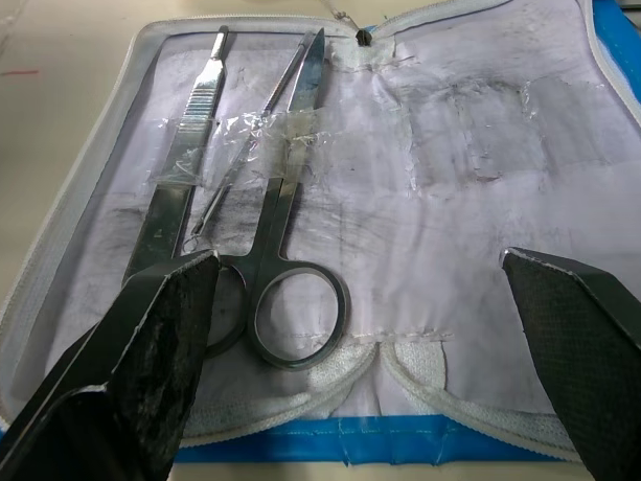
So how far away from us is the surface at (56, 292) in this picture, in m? 0.094 m
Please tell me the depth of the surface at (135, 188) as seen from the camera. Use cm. 11.3 cm
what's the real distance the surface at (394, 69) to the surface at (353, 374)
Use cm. 10.0 cm
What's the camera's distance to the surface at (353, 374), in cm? 8.6 cm
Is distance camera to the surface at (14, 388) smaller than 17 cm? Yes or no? yes
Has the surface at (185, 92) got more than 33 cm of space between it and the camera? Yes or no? no
